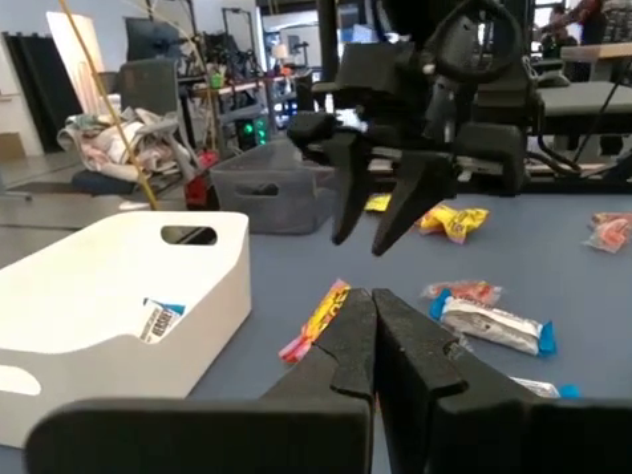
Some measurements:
**When you look at this photo, can you tell me which of the two, point (x=73, y=292) or point (x=359, y=251), is positioned farther away from the camera that took it?**
The more distant is point (x=359, y=251).

**Measure how far point (x=221, y=262) and point (x=138, y=100) are from each other. (in inches)**
Straight line: 102.6 inches.

**distance point (x=359, y=251) and point (x=73, y=292)
(in inches)**
The distance is about 10.5 inches.

**What depth would a depth sensor at the camera report for point (x=375, y=458)? (in inches)**
I'd say 8.7 inches.

